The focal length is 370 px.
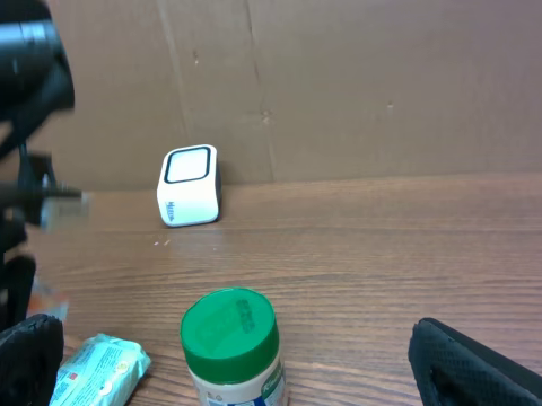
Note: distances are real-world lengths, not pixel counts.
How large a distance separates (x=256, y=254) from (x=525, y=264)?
0.28 m

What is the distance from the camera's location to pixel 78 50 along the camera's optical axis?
0.62 metres

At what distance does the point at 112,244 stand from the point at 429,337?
1.709ft

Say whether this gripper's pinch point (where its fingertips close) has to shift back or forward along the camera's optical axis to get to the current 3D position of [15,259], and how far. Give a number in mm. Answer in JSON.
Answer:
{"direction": "forward", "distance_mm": 116}

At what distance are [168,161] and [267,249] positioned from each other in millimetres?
233

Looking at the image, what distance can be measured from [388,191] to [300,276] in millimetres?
232

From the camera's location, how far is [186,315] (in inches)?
9.90

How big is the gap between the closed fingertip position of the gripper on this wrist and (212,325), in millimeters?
158

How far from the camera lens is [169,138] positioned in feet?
2.18

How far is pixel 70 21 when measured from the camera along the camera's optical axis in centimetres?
60.4

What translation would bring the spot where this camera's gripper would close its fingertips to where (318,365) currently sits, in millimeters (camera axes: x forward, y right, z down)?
(208, 47, 98)

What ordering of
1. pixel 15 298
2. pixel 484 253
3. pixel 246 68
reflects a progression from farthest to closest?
pixel 246 68 > pixel 484 253 > pixel 15 298

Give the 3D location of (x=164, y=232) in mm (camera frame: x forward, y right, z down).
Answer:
(538, -161, 45)

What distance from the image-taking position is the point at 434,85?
532mm

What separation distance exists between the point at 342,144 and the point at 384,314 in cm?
32.0

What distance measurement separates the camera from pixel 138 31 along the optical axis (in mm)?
586

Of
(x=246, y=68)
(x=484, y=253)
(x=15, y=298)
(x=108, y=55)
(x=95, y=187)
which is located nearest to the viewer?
(x=15, y=298)

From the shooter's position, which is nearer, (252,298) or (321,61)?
(252,298)

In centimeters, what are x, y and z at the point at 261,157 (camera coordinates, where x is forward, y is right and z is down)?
(64.1, -1.8, -8.0)

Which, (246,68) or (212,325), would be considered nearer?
(212,325)

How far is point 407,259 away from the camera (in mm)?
410

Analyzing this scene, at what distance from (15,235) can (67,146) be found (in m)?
0.61

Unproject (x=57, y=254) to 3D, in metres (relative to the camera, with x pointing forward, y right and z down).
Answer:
(0.525, -0.324, 0.078)

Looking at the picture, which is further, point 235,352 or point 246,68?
point 246,68

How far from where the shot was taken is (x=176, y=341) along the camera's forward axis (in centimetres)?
34.2

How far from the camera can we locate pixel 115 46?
1.991 ft

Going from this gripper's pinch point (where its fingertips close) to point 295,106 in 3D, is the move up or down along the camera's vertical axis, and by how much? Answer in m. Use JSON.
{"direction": "up", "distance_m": 0.188}
